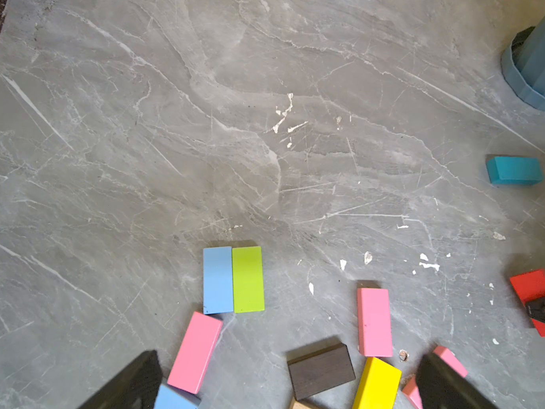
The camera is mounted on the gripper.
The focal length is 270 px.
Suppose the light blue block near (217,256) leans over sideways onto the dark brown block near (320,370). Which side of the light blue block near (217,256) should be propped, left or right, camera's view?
Right
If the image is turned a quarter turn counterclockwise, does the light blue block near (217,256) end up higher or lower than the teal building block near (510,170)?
Lower
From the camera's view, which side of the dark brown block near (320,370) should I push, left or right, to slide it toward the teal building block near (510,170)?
Left
